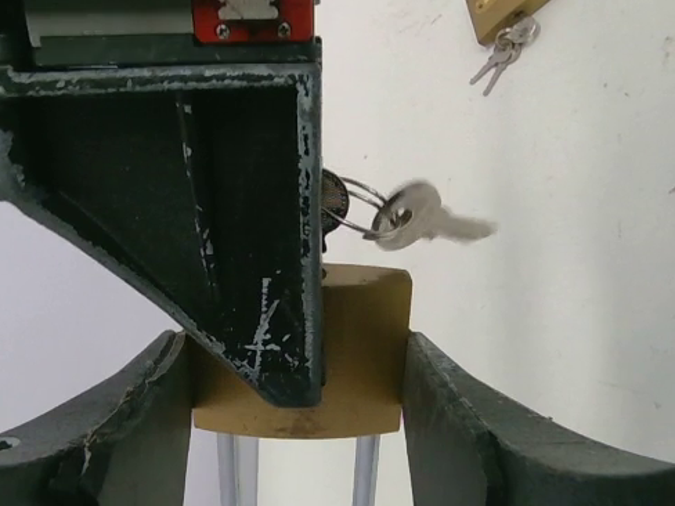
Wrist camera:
Query: Which is further off, the surface at (129, 206) or the worktop at (634, 358)?
Result: The worktop at (634, 358)
Query: Estimate depth: the surface at (332, 296). Give it in centimetres.
Result: 12.6 cm
Query: how far apart the surface at (617, 375) and the worktop at (634, 358)
Give it in centimetres.
Result: 1.5 cm
Query: Report the depth value at the surface at (617, 375). Give it in centimetres.
Result: 33.7 cm
Query: As seen in the photo, which lies farther from the camera: the surface at (216, 255) or the surface at (342, 42)?
Result: The surface at (342, 42)
